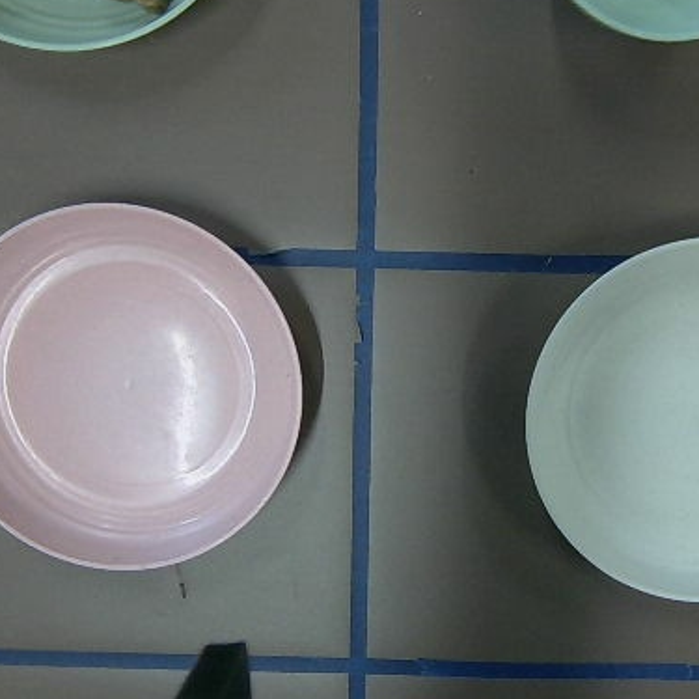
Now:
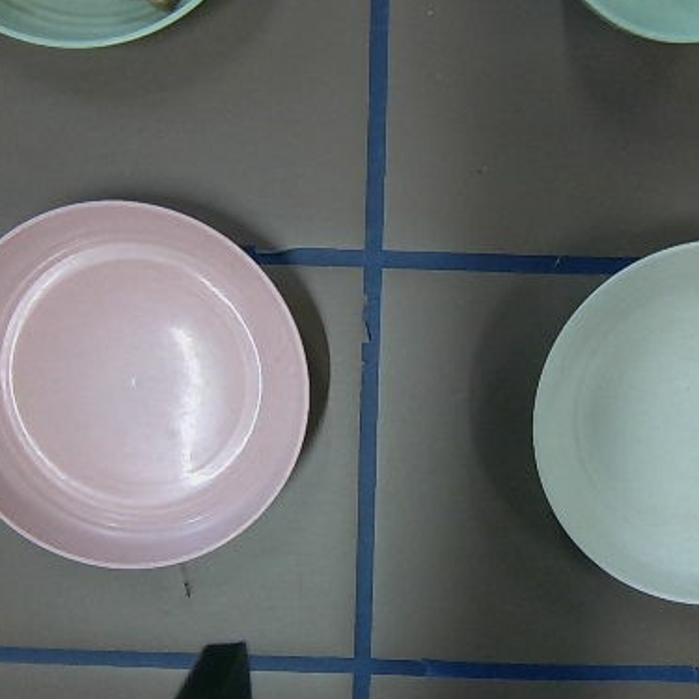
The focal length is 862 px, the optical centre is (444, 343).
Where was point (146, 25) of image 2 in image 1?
[136, 27]
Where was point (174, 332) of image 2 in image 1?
[167, 334]
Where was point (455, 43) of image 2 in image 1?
[445, 44]
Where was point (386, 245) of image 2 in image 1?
[378, 245]
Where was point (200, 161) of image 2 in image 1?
[192, 163]
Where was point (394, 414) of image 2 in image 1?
[387, 414]
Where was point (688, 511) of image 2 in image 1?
[682, 509]
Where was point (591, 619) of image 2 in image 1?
[586, 618]
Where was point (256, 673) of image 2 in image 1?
[255, 674]
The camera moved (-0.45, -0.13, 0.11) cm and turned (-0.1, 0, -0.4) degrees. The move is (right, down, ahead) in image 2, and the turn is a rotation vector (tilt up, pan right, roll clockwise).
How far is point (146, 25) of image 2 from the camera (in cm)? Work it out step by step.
In image 1: (136, 27)
Lens distortion: small
Corrected for the turn = (136, 27) rotated by (0.1, 0, 0.4) degrees = (138, 23)
Parallax in x = 138 − 146 = -8 px, too small to triangulate
Depth by eye ≈ 44.4 cm
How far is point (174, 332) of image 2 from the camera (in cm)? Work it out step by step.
In image 1: (167, 334)
Lens distortion: small
Corrected for the turn = (167, 334) rotated by (0.1, 0, 0.4) degrees = (167, 331)
Parallax in x = 167 − 174 = -7 px, too small to triangulate
Depth by eye ≈ 48.8 cm
